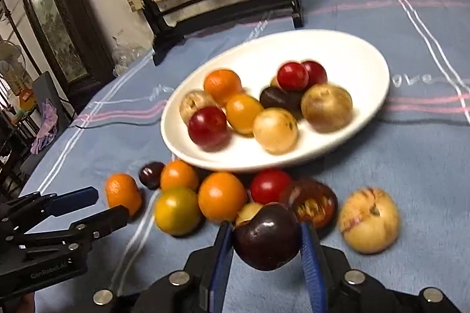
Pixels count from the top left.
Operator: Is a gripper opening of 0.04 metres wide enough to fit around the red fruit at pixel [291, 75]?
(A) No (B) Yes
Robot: (B) Yes
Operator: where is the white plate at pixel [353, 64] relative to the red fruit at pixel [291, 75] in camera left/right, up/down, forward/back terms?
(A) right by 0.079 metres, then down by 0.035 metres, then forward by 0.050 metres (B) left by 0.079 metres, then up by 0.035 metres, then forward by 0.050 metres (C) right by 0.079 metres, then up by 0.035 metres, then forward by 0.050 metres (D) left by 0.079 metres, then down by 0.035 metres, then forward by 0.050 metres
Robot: (C) right by 0.079 metres, then up by 0.035 metres, then forward by 0.050 metres
